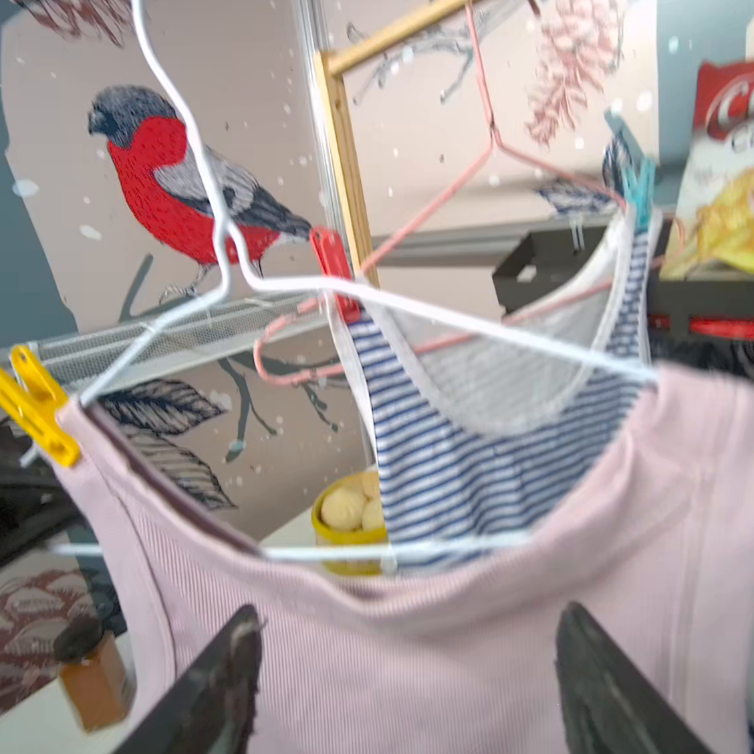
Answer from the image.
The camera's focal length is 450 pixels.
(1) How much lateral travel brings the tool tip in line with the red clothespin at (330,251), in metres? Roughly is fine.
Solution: left 0.05 metres
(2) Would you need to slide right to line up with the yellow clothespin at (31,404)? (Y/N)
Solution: N
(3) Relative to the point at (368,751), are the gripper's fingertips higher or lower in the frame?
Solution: higher
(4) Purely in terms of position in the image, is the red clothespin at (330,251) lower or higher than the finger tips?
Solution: higher
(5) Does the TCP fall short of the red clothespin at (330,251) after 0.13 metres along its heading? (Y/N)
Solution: Y
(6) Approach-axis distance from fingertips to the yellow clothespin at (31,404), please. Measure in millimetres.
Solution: 109 millimetres
